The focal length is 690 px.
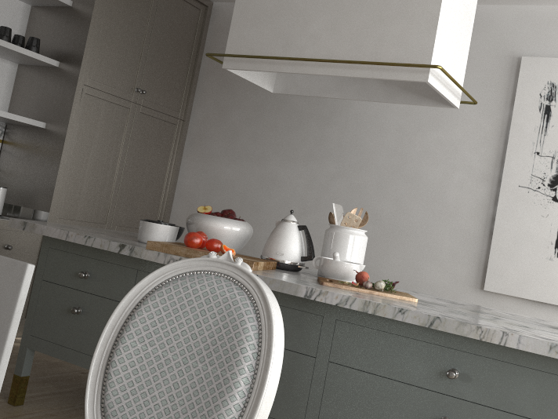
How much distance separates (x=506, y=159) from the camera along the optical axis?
3765 millimetres

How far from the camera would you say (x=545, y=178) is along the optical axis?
144 inches

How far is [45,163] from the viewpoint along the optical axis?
410cm

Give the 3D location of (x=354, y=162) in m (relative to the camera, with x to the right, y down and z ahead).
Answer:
(0.47, -0.29, 4.27)

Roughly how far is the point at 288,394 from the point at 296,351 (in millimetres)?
137

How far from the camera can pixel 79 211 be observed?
4269 mm

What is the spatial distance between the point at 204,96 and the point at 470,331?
3400 millimetres

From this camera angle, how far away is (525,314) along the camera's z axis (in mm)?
3670

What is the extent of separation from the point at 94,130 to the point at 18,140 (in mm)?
447

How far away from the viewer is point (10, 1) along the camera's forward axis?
421cm

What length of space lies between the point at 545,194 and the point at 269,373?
2953 mm

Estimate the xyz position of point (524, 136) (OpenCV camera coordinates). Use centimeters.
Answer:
(135, -40, 373)

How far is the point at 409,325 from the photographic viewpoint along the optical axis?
6.79 feet

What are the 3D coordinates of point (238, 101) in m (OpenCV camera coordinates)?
(-0.28, -0.74, 4.77)

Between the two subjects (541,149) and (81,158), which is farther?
(81,158)

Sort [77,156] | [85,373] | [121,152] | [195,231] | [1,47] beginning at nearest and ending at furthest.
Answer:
[195,231] → [85,373] → [1,47] → [77,156] → [121,152]

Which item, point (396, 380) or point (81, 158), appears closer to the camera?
point (396, 380)

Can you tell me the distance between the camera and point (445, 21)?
2.48 m

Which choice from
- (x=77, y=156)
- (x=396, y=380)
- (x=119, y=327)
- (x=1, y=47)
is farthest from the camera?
(x=77, y=156)

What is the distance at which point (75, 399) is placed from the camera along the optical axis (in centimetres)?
307

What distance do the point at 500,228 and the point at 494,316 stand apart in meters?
1.55

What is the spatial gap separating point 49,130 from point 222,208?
1219mm

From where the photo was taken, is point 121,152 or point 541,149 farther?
point 121,152
